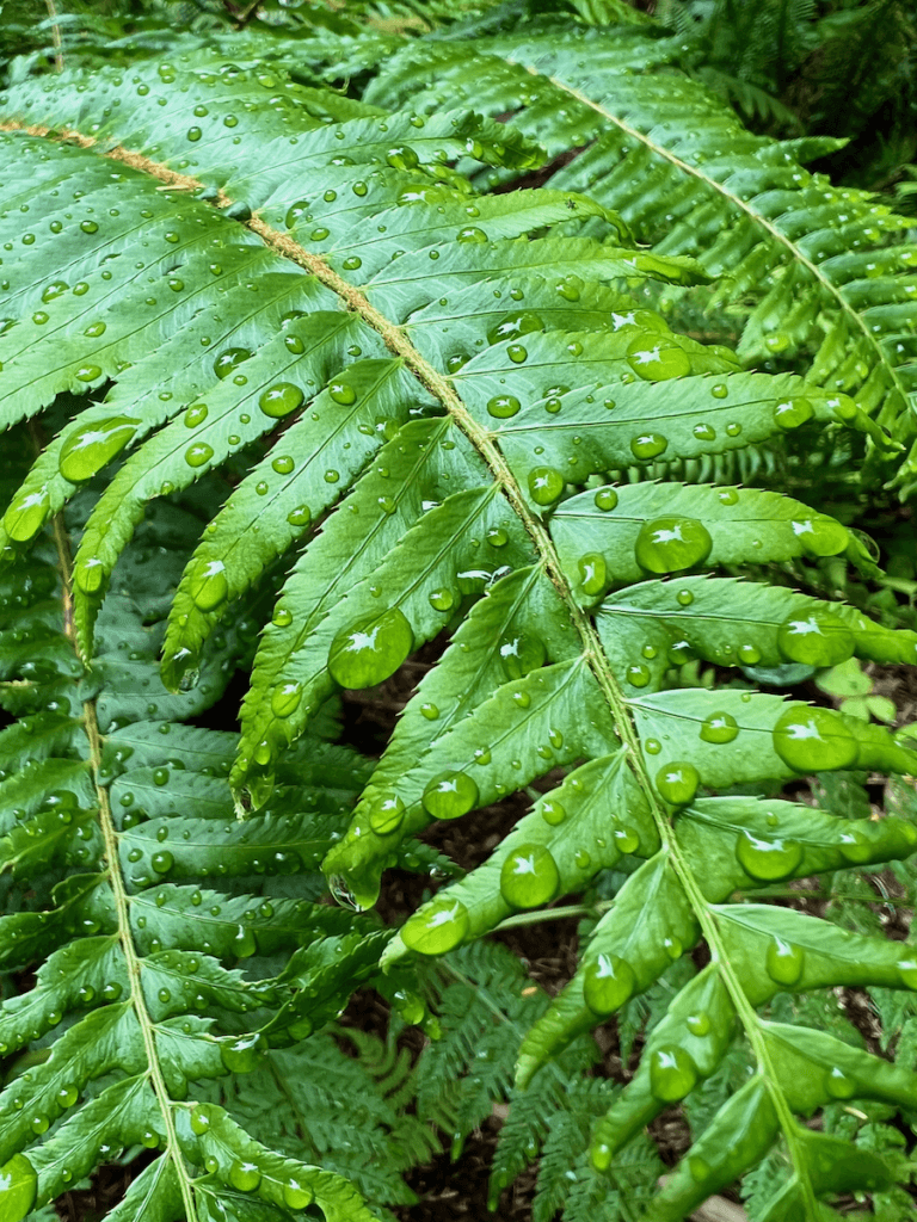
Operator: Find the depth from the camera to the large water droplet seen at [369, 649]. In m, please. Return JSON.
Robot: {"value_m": 0.114}
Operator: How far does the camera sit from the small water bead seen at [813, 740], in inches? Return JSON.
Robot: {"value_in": 4.0}
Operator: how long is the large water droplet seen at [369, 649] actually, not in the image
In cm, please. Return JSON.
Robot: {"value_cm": 1.1}
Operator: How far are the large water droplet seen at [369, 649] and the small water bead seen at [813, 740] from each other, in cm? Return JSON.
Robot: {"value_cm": 4.8}
